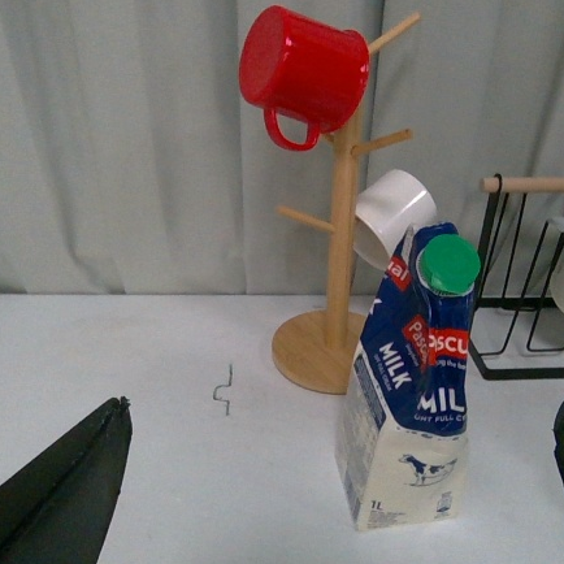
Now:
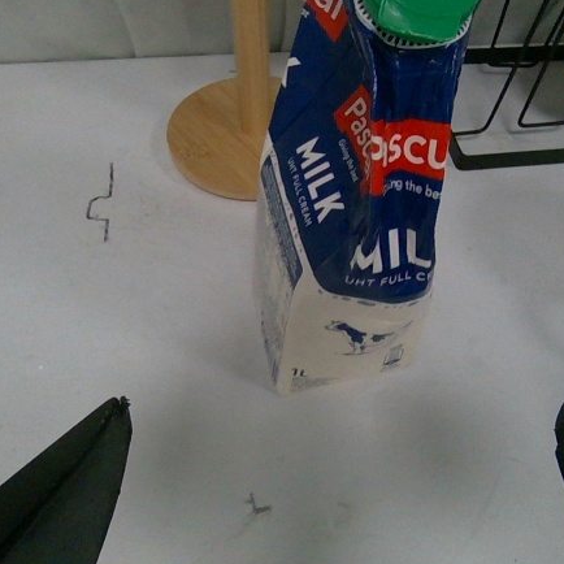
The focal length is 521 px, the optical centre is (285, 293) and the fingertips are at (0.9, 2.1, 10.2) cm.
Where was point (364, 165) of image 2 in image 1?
[422, 357]
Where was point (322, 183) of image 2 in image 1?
[397, 367]
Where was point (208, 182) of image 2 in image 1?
[302, 379]
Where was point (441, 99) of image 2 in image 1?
[462, 319]
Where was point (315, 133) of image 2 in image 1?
[391, 339]
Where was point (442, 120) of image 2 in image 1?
[464, 329]
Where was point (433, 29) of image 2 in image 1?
[456, 288]
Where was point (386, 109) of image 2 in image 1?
[435, 323]
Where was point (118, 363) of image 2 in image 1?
[236, 500]
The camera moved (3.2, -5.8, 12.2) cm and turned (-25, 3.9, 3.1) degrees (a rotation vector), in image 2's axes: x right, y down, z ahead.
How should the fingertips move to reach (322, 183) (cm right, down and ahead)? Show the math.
Same point in image 1: (397, 367)
Lens distortion: small
With the camera's turn undone = (397, 367) rotated by (25, -3.9, -3.1) degrees = (361, 130)
Shift in y = 130 - 183 = -53 px
Pixels from centre = 130 - 293 = -163 px
Depth = (focal length × move down - pixels from centre × move ahead) / shift = (521 × (-5.8) - (-163) × 12.2) / (-53) = (-3021.8 - (-1988.6)) / (-53) = -1033.2 / (-53) = 19.5 cm
Right of the camera = (x - centre x) × depth / focal length = (322 - 285) × 19.5 / 521 = 1.4 cm
Down from the camera = (y - centre y) × depth / focal length = (183 - 293) × 19.5 / 521 = -4.1 cm
From the fingertips = (right, down, depth) - fingertips = (1.4, -4.1, 19.5) - (0.9, 2.1, 10.2) = (0.5, -6.2, 9.3) cm
Between the fingers? no
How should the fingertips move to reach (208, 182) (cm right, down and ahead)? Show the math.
Same point in image 1: (302, 379)
Lens distortion: small
With the camera's turn undone = (302, 379) rotated by (25, -3.9, -3.1) degrees = (264, 147)
Shift in x = 264 - 208 = 56 px
Pixels from centre = 264 - 285 = -21 px
Depth = (focal length × move right - pixels from centre × move ahead) / shift = (521 × 3.2 - (-21) × 12.2) / 56 = (1667.2 - (-256.2)) / 56 = 1923.4 / 56 = 34.3 cm
Right of the camera = (x - centre x) × depth / focal length = (208 - 285) × 34.3 / 521 = -5.1 cm
Down from the camera = (y - centre y) × depth / focal length = (182 - 293) × 34.3 / 521 = -7.3 cm
From the fingertips = (right, down, depth) - fingertips = (-5.1, -7.3, 34.3) - (0.9, 2.1, 10.2) = (-6.0, -9.4, 24.1) cm
Between the fingers? no
